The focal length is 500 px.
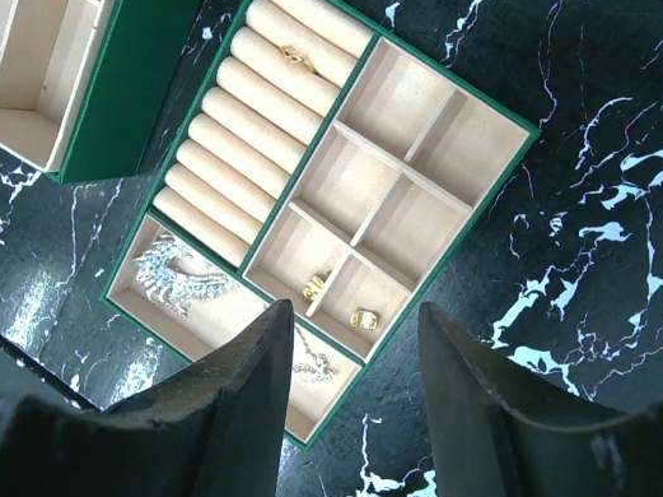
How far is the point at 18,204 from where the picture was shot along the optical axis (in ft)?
1.11

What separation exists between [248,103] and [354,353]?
143mm

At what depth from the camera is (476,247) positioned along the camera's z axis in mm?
261

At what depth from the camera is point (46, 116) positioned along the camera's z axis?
31.1 centimetres

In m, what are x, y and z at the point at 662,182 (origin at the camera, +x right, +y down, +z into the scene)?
(0.160, -0.032, 0.230)

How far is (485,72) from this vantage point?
9.53 inches

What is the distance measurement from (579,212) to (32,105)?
31.9cm

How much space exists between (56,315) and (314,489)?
21.0 cm

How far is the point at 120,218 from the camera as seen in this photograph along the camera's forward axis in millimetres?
319

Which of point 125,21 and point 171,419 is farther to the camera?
point 125,21

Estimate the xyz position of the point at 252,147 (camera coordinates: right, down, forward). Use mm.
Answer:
(-41, -54, 266)

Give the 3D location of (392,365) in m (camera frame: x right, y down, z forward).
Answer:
(0.036, 0.068, 0.288)

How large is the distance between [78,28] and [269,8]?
0.12 m

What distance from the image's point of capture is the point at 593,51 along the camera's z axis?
227mm

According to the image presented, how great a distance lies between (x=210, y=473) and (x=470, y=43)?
0.765 feet

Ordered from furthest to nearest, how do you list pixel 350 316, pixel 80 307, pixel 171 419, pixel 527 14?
1. pixel 80 307
2. pixel 350 316
3. pixel 527 14
4. pixel 171 419

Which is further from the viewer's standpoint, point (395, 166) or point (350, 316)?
point (350, 316)

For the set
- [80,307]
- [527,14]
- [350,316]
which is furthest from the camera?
[80,307]

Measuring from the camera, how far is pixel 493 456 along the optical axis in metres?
0.07

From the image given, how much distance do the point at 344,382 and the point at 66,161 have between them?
0.614 ft

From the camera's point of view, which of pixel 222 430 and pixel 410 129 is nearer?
pixel 222 430

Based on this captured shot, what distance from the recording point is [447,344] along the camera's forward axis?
0.342ft

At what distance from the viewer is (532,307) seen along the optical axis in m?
0.26
